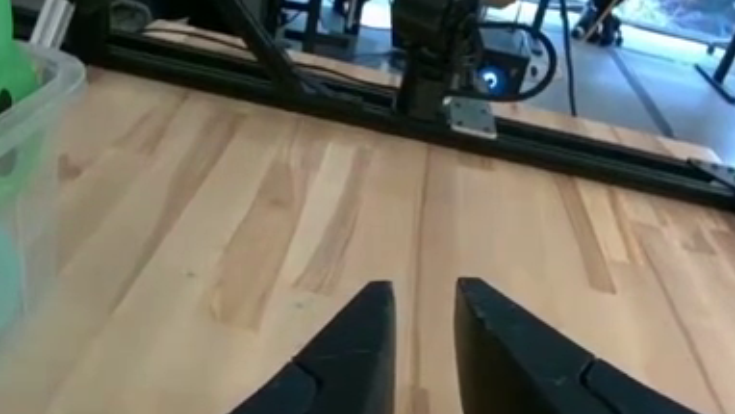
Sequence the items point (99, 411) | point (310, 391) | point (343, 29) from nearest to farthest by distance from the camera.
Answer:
point (310, 391) → point (99, 411) → point (343, 29)

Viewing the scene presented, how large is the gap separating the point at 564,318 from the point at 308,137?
0.999 ft

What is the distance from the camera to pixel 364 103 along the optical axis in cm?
68.2

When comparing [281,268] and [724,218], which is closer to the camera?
[281,268]

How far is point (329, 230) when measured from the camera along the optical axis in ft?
1.646

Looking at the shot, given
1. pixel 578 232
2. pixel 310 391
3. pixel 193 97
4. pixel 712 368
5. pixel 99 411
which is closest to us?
pixel 310 391

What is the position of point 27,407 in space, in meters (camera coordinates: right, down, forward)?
(-0.171, 0.101, 0.316)

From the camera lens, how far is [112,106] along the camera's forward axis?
60.2cm

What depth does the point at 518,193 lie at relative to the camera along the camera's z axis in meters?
0.617

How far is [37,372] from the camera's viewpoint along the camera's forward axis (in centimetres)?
33.5

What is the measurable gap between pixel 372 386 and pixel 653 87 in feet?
14.666

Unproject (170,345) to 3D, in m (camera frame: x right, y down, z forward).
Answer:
(-0.116, 0.081, 0.369)

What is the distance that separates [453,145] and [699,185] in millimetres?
277

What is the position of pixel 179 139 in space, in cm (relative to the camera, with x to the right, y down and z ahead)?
(-17.2, -6.2, 57.7)

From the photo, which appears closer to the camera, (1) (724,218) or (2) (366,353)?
(2) (366,353)

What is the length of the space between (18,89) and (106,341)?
14.9cm

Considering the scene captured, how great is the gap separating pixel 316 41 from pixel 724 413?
2.706 metres

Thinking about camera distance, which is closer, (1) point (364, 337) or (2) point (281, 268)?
(1) point (364, 337)

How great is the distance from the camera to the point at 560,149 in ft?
2.253

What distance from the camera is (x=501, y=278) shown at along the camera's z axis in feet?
1.617

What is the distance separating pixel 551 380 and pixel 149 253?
405mm

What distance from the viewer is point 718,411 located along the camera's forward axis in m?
0.411

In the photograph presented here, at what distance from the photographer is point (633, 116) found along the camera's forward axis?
11.374 feet
